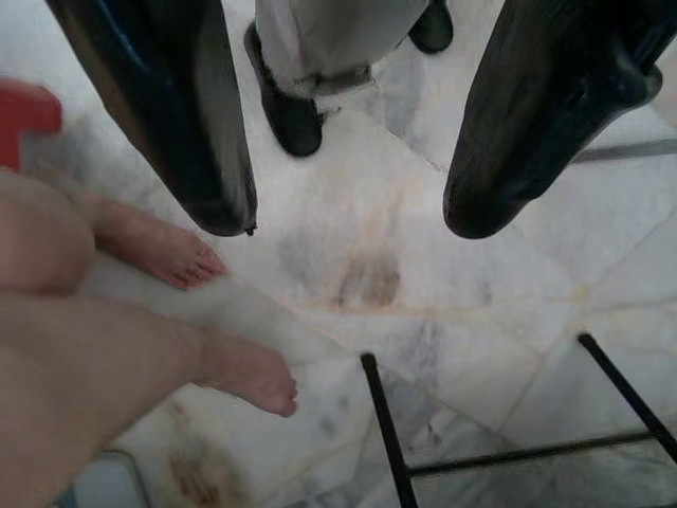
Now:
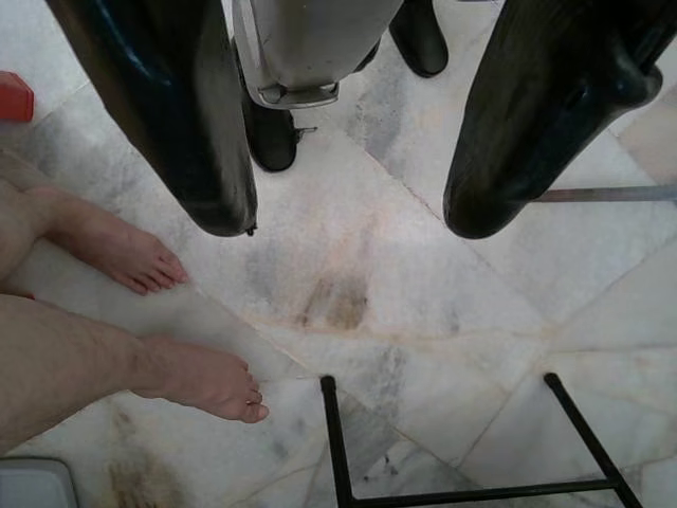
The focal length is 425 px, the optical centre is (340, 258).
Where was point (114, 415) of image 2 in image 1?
[169, 407]
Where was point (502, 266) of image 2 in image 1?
[530, 231]
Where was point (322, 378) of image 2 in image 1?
[362, 356]
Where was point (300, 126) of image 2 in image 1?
[323, 110]
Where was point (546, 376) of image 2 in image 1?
[580, 336]
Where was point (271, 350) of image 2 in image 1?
[311, 333]
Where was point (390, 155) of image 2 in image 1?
[411, 130]
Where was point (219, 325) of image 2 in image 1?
[259, 313]
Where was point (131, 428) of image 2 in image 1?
[185, 417]
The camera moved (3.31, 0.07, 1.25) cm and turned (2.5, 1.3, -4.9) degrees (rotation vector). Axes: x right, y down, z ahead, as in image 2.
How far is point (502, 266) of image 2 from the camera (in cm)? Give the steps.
Match in image 1: (530, 231)
Lens distortion: small
Without the rotation = (530, 231) rotated by (-2.5, -1.3, 4.9) degrees = (519, 265)
Parallax in x = 519 - 502 = 17 px
Pixels from centre = 519 - 340 = 179 px
Depth = (focal length * move right - pixels from centre * move ahead) / parallax = (425 * 3.31 - 179 * 1.25) / 17 = (1406.75 - 223.75) / 17 = 1183 / 17 = 69.6 cm
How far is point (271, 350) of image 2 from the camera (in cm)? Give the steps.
Match in image 1: (311, 333)
Lens distortion: small
Without the rotation = (311, 333) rotated by (-2.5, -1.3, 4.9) degrees = (294, 349)
Parallax in x = 294 - 271 = 23 px
Pixels from centre = 294 - 340 = -46 px
Depth = (focal length * move right - pixels from centre * move ahead) / parallax = (425 * 3.31 - (-46) * 1.25) / 23 = (1406.75 - (-57.5)) / 23 = 1464.25 / 23 = 63.7 cm
